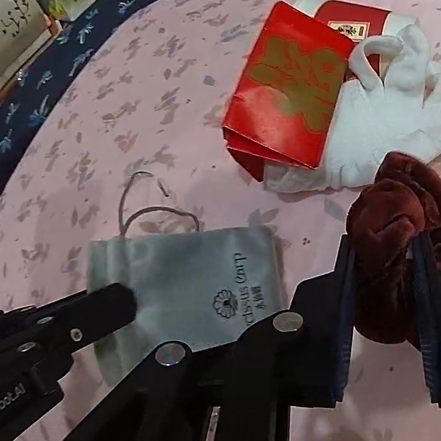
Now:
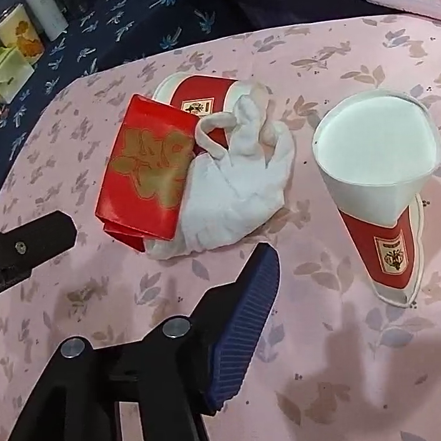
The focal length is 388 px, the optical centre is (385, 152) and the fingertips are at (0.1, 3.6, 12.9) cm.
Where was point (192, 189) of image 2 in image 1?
[340, 116]
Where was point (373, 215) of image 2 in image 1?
out of view
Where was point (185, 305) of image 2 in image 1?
[314, 248]
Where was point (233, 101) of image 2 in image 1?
[396, 29]
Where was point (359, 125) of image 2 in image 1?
out of view
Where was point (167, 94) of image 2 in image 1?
[310, 11]
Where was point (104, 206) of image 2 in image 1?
[234, 117]
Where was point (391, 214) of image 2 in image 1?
out of view
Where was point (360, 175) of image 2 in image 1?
out of view
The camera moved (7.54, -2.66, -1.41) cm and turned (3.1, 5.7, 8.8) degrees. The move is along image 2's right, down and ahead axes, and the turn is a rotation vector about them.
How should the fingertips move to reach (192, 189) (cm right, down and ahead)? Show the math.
Match in image 1: (340, 116)
Lens distortion: too large to triangulate
Depth by eye ≈ 22.2 cm
Right of the camera ≈ -12.2 cm
Down from the camera ≈ 2.3 cm
From the fingertips = (right, down, depth) - fingertips = (-12.2, 2.3, 22.2) - (0.1, 3.6, 12.9) = (-12.3, -1.3, 9.3) cm
Is that point where the fingertips would close? no
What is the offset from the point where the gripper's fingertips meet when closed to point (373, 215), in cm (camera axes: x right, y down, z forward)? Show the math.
Match in image 1: out of view, so can't triangulate
Depth by eye ≈ 13.9 cm
Right of the camera = (x - centre x) · depth / focal length = (373 - 385) · 13.9 / 388 = -0.4 cm
Down from the camera = (y - centre y) · depth / focal length = (215 - 152) · 13.9 / 388 = 2.3 cm
From the fingertips = (right, down, depth) - fingertips = (-0.4, 2.3, 13.9) - (0.1, 3.6, 12.9) = (-0.5, -1.3, 1.0) cm
Is that point where the fingertips would close? maybe
